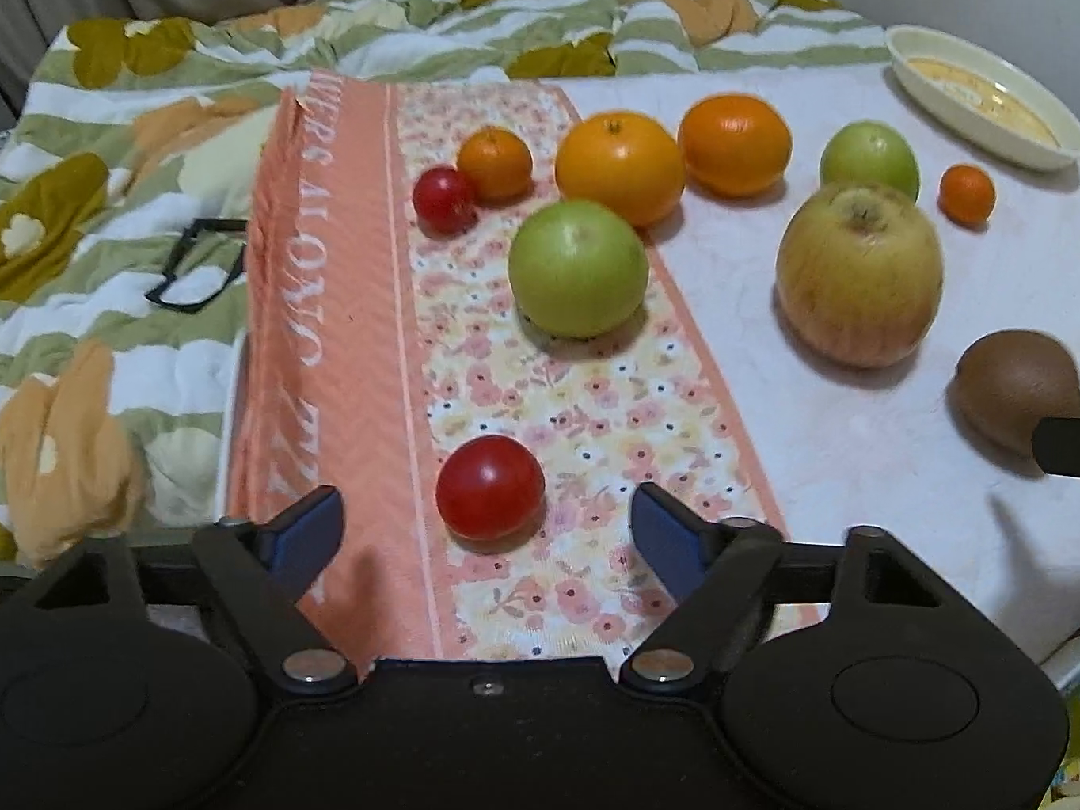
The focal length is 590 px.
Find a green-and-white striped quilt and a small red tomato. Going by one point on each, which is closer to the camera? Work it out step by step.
Green-and-white striped quilt: at (33, 408), depth ≈ 49.0 cm
Small red tomato: at (490, 486), depth ≈ 17.0 cm
Depths: 17.0 < 49.0
Closer to the camera: small red tomato
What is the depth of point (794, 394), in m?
0.202
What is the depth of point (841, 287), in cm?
17.9
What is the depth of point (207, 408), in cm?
48.0
